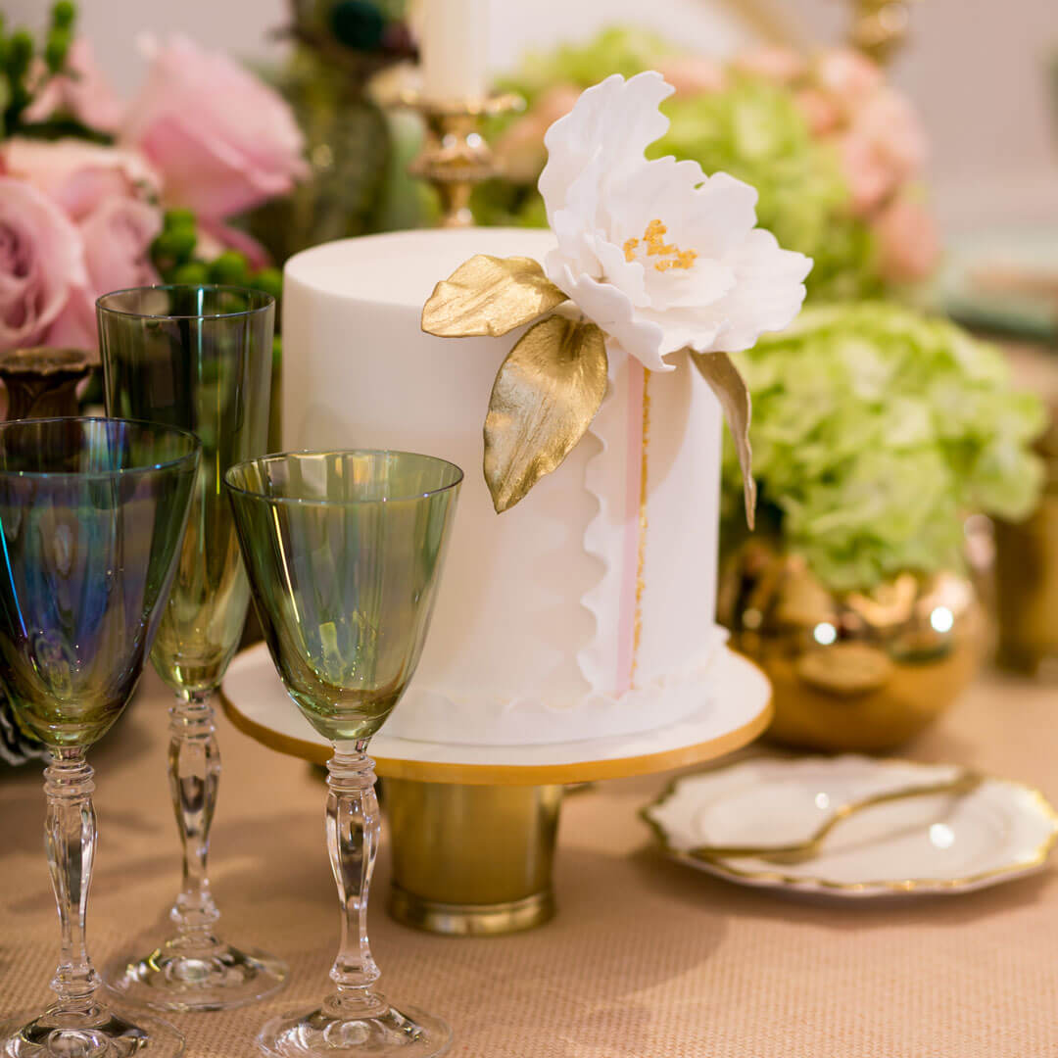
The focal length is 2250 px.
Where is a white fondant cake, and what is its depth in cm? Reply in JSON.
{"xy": [550, 558], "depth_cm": 80.8}
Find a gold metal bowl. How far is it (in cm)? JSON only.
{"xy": [851, 649], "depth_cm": 100.8}
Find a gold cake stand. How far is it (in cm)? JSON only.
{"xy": [492, 792], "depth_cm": 86.1}
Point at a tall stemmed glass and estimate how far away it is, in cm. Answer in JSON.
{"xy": [209, 594], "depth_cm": 80.3}
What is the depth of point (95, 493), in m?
0.71
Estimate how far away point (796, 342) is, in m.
1.05
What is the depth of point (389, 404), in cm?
80.7
